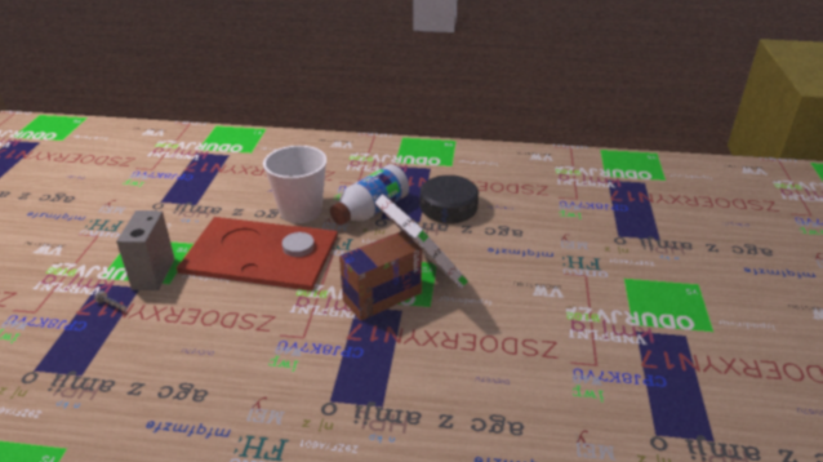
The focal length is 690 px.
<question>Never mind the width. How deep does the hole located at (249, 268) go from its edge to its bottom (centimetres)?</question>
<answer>Approx. 0.4 centimeters</answer>
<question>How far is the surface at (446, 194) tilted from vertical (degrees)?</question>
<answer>Approx. 90°</answer>
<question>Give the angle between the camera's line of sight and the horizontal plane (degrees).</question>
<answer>Approx. 37°</answer>
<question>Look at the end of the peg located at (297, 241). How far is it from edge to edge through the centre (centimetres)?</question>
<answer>Approx. 4.1 centimeters</answer>
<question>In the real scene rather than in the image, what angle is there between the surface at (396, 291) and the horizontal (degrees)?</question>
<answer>Approx. 90°</answer>
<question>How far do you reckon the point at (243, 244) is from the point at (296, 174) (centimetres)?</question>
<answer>Approx. 14.0 centimeters</answer>
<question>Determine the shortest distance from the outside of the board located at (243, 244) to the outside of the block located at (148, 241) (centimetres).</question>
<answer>Approx. 1.3 centimeters</answer>
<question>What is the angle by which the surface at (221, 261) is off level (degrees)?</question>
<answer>Approx. 0°</answer>
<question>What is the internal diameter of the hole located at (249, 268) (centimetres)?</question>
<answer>Approx. 2.2 centimeters</answer>
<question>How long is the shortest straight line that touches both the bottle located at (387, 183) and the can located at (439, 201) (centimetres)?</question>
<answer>Approx. 1.9 centimeters</answer>
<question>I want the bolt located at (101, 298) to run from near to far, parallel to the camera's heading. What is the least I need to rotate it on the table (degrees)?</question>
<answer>Approx. 60°</answer>
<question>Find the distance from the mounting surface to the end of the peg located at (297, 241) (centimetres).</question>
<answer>Approx. 1.0 centimeters</answer>
